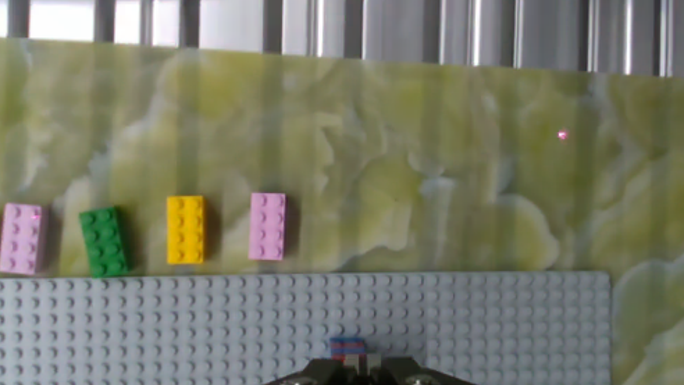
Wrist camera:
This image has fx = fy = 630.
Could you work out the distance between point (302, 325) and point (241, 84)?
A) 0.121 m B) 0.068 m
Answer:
A
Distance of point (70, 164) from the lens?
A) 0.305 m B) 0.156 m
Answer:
A
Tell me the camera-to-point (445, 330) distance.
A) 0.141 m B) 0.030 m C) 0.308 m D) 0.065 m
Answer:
C
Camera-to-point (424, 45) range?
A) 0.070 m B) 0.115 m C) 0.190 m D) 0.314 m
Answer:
D
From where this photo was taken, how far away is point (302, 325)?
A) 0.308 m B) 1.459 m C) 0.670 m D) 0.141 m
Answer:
A
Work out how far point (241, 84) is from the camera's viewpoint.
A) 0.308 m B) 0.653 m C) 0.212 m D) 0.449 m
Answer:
A
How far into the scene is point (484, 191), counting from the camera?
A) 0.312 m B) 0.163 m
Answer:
A
